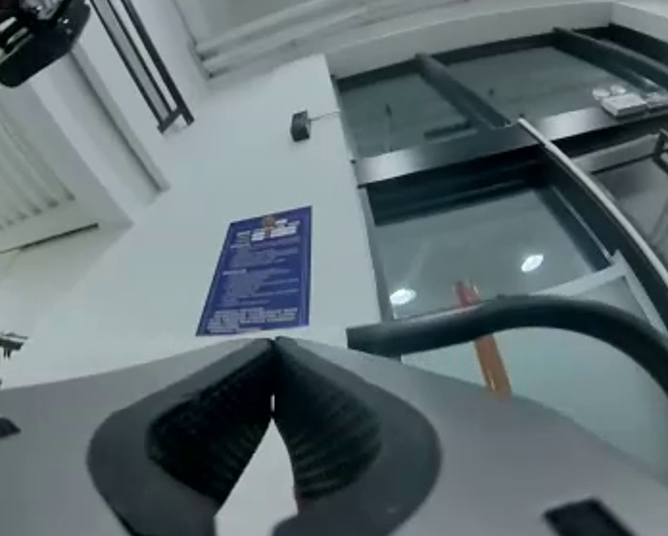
- camera range to the surface at (x=248, y=300) (centimetres): 74
- the surface at (x=509, y=54) vs the surface at (x=346, y=173) nearer: surface at (x=346, y=173)
- the surface at (x=469, y=64)–the surface at (x=509, y=54) distance (centimetres): 51
